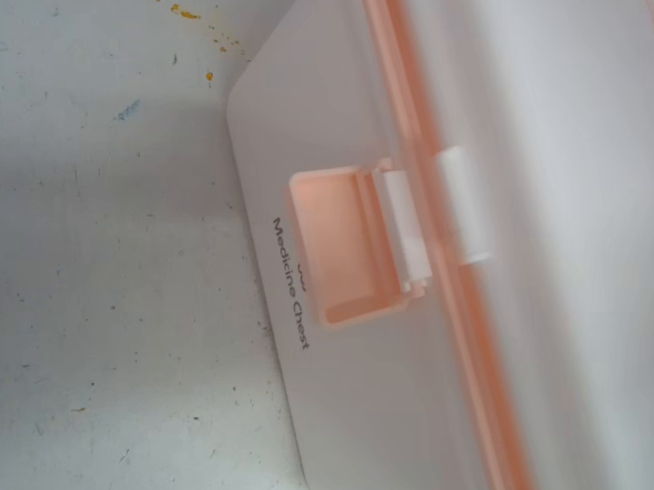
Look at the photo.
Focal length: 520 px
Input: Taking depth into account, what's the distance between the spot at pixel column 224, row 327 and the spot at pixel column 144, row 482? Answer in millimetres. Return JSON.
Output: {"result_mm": 68}
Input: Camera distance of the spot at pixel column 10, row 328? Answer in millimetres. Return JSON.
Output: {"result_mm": 211}
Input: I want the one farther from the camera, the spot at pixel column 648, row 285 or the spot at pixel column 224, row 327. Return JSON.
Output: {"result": "spot at pixel column 224, row 327"}
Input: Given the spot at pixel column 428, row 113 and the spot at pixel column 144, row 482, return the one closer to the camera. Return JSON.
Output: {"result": "spot at pixel column 428, row 113"}
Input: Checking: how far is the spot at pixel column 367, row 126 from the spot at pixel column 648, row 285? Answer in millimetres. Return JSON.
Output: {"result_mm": 104}
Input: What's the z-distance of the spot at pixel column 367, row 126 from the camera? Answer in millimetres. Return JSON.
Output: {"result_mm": 177}
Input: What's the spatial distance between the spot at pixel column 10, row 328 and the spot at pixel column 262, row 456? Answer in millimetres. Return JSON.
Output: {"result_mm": 120}
